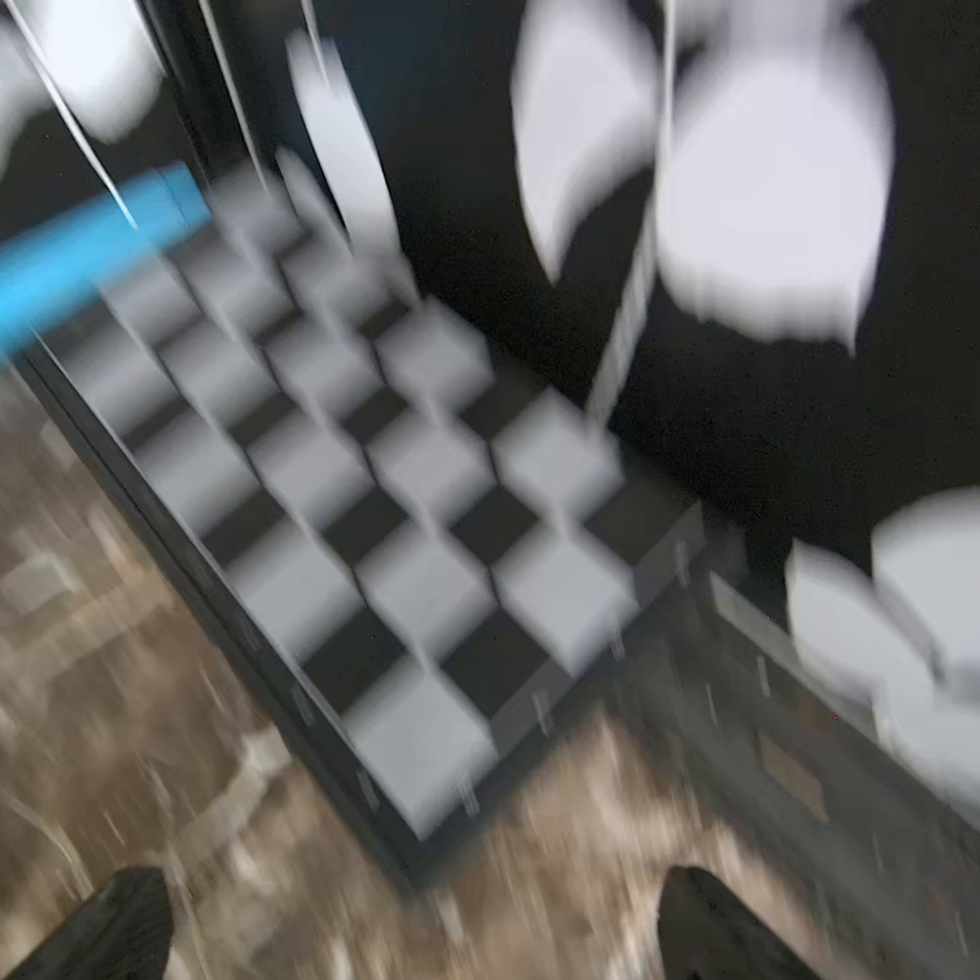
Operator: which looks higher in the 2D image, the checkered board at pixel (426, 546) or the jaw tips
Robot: the checkered board at pixel (426, 546)
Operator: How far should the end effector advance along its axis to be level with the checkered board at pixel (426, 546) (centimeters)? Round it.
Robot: ~17 cm
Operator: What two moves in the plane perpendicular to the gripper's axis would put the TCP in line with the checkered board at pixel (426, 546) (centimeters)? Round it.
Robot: right: 1 cm, down: 3 cm
